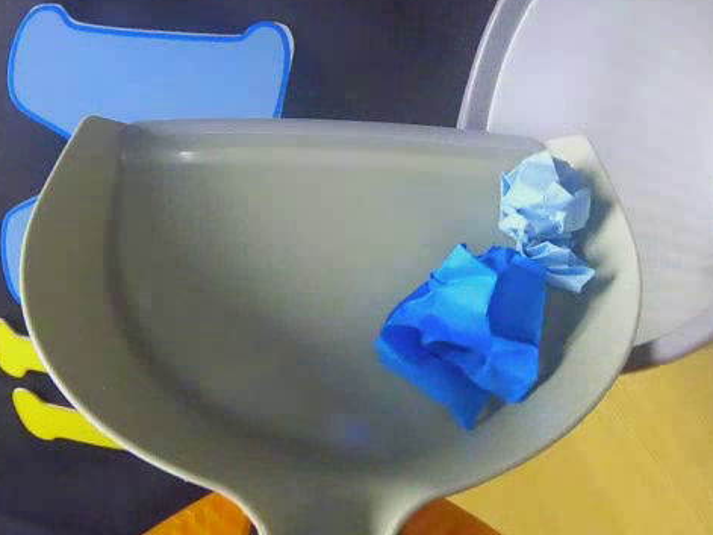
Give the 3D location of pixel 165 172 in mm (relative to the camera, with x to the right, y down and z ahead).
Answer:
(-76, -43, 179)

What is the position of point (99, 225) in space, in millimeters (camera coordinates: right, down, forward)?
(-98, -19, 166)

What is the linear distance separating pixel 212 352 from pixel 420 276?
0.256ft

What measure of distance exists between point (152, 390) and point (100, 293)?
4.5 centimetres

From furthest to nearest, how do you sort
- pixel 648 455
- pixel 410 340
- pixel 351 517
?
pixel 648 455 > pixel 410 340 > pixel 351 517

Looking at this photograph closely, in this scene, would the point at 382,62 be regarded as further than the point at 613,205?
Yes

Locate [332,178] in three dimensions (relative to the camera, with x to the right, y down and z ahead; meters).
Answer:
(-0.009, -0.039, 0.182)

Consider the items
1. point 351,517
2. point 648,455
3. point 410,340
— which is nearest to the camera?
point 351,517

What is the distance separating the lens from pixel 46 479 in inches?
21.77

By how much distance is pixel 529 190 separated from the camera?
0.166m

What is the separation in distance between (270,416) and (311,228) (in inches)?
3.01

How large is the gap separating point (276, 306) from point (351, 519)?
85 millimetres

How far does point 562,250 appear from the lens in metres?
0.155

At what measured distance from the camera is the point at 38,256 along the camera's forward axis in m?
0.136

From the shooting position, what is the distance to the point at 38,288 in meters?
0.130

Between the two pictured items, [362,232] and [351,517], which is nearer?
[351,517]

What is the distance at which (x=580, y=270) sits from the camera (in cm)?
15.1

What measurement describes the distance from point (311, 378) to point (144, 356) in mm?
57

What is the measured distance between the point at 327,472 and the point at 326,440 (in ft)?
0.052

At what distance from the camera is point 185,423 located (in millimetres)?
134

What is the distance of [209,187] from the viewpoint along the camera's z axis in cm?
17.8

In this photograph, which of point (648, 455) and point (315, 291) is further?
point (648, 455)

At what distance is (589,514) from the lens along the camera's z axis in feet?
1.283
